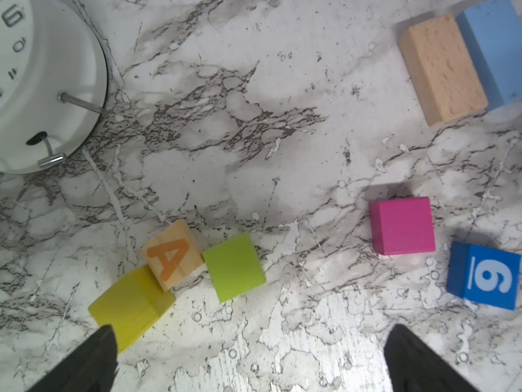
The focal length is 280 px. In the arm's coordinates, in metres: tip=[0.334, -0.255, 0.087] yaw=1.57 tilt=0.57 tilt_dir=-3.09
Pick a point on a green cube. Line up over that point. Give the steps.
Green cube: pixel (233, 267)
Spot straight below the gripper: (250, 290)
Error right in the image: about -0.010 m
Error up in the image: about 0.012 m
Image right, in the arm's axes = (cos(yaw), sin(yaw)) = (cos(1.57), sin(1.57)) = (0.001, 1.000)
Image up, in the arm's axes = (-sin(yaw), cos(yaw)) = (-1.000, 0.001)
Move = error right * image right + error up * image up = -0.010 * (0.001, 1.000) + 0.012 * (-1.000, 0.001) = (-0.012, -0.010) m
New position = tip + move = (0.334, -0.255) + (-0.012, -0.010) = (0.322, -0.265) m
Distance to move = sqrt((-0.012)^2 + (-0.010)^2) = 0.016 m
Lined up to begin with (within 0.02 m)? 0.016 < 0.02, so yes
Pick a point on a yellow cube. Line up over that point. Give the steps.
Yellow cube: pixel (128, 306)
Spot straight below the gripper: (250, 290)
Error right in the image: about -0.067 m
Error up in the image: about -0.005 m
Image right, in the arm's axes = (cos(yaw), sin(yaw)) = (cos(1.57), sin(1.57)) = (0.001, 1.000)
Image up, in the arm's axes = (-sin(yaw), cos(yaw)) = (-1.000, 0.001)
Move = error right * image right + error up * image up = -0.067 * (0.001, 1.000) + (-0.005) * (-1.000, 0.001) = (0.005, -0.067) m
New position = tip + move = (0.334, -0.255) + (0.005, -0.067) = (0.339, -0.322) m
Distance to move = sqrt(0.005^2 + (-0.067)^2) = 0.067 m
Lined up to begin with (within 0.02 m)? 0.067 >= 0.02, so no
